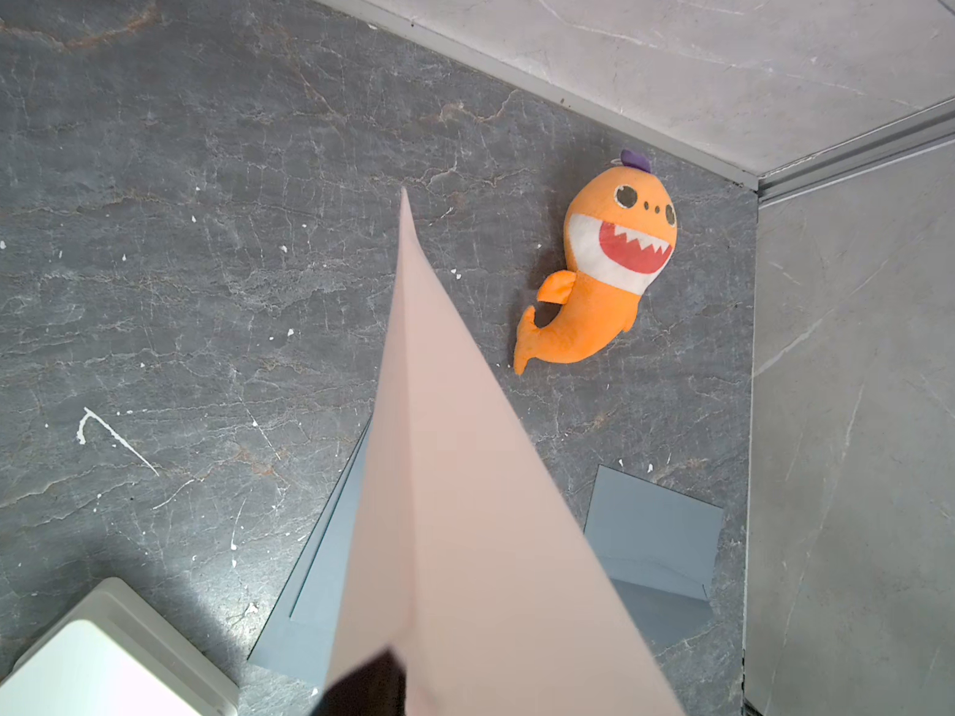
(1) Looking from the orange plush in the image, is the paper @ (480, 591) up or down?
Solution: Down
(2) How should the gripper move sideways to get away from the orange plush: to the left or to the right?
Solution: Left
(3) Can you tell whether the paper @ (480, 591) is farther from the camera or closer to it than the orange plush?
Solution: Closer
